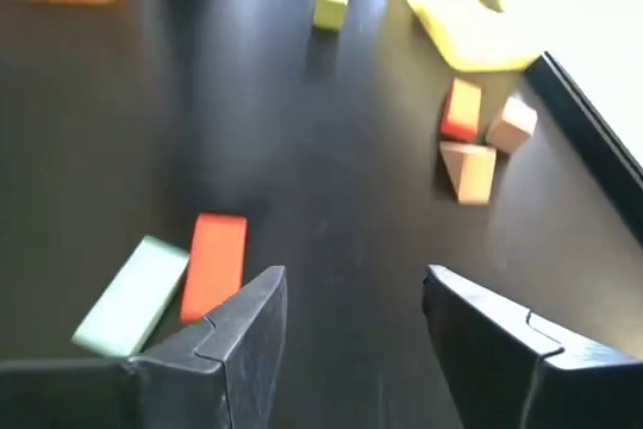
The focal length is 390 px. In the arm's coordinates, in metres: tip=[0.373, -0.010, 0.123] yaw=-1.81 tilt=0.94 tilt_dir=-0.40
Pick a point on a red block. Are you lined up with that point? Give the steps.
Red block: at (217, 265)
Where the gripper would land if it went straight down: (292, 370)
Error right in the picture ~ -0.049 m
Error up in the picture ~ 0.053 m
Picture right, in the arm's axes = (cos(yaw), sin(yaw)) = (cos(-1.81), sin(-1.81)) = (-0.237, -0.972)
Picture up, in the arm's axes = (-sin(yaw), cos(yaw)) = (0.972, -0.237)
Move = error right * picture right + error up * picture up = -0.049 * (-0.237, -0.972) + 0.053 * (0.972, -0.237) = (0.063, 0.035) m
Target = tip + move = (0.373, -0.010) + (0.063, 0.035) = (0.436, 0.025) m
Length of the move = sqrt(0.063**2 + 0.035**2) = 0.072 m
Lined up (within 0.02 m)? 0.072 >= 0.02, so no
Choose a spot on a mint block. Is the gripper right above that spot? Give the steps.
Mint block: at (132, 296)
Where the gripper would land if it went straight down: (292, 370)
Error right in the picture ~ -0.091 m
Error up in the picture ~ 0.031 m
Picture right, in the arm's axes = (cos(yaw), sin(yaw)) = (cos(-1.81), sin(-1.81)) = (-0.237, -0.972)
Picture up, in the arm's axes = (-sin(yaw), cos(yaw)) = (0.972, -0.237)
Move = error right * picture right + error up * picture up = -0.091 * (-0.237, -0.972) + 0.031 * (0.972, -0.237) = (0.052, 0.081) m
Target = tip + move = (0.373, -0.010) + (0.052, 0.081) = (0.425, 0.071) m
Length of the move = sqrt(0.052**2 + 0.081**2) = 0.096 m
Lined up (within 0.02 m)? 0.096 >= 0.02, so no
